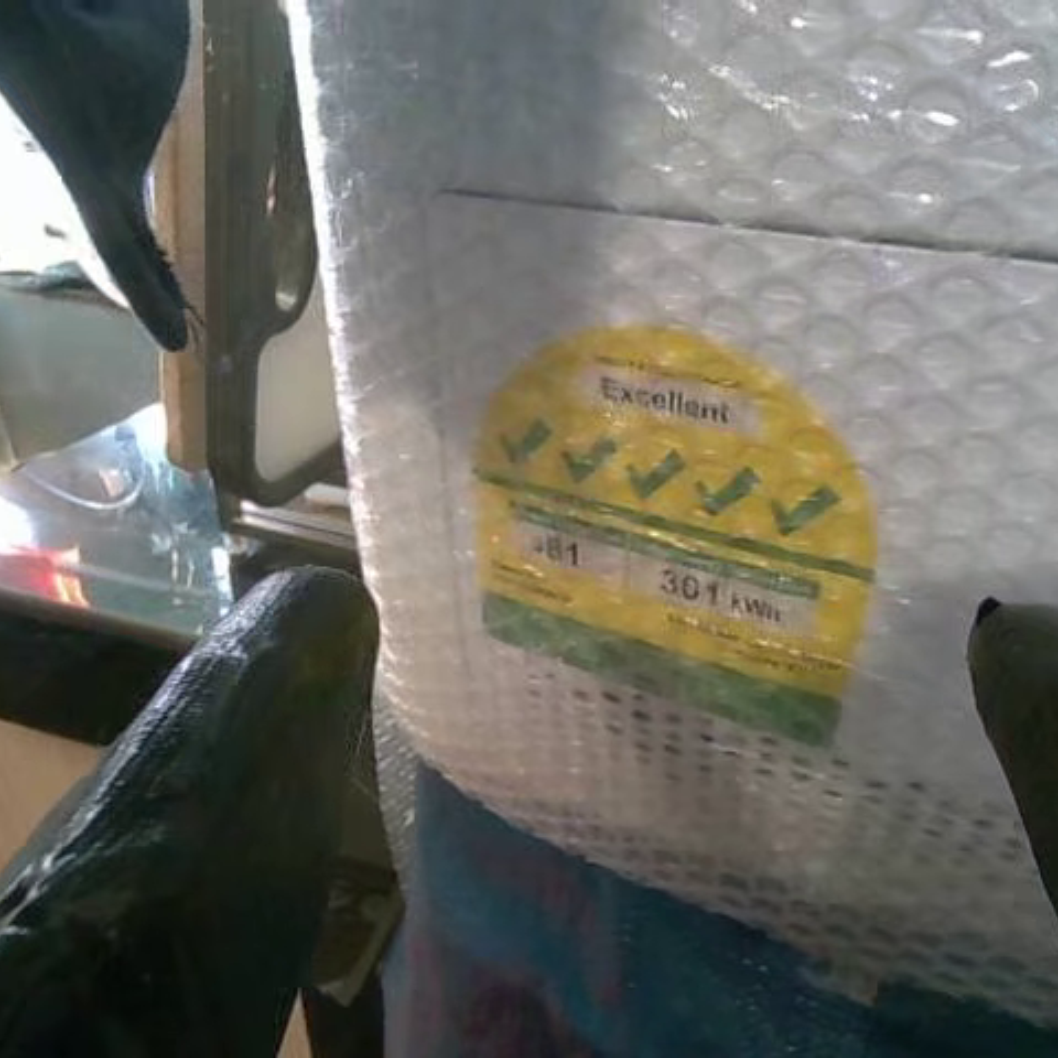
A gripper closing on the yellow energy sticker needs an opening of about 0.080 m.
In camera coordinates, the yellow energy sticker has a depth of 0.171 m.
